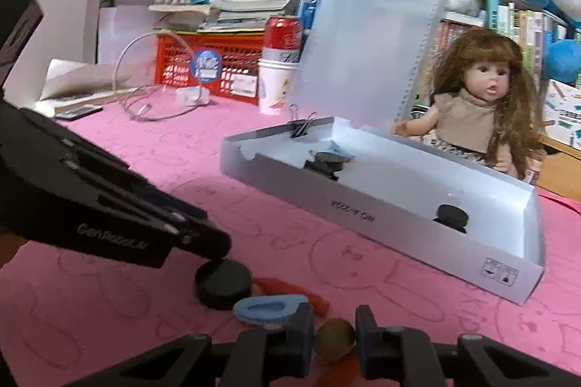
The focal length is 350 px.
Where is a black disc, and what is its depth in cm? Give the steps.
Position in the image: (223, 287)
Opposite edges: (194, 284), (252, 284)
Span in pixels = 252 - 194 = 58 px
Physical span ≈ 3.3 cm
Distance = focal length × physical span / span in pixels = 350 × 3.3 / 58 = 19.9 cm
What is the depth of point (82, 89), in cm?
53.4
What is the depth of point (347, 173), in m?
0.390
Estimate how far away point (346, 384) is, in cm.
15.6
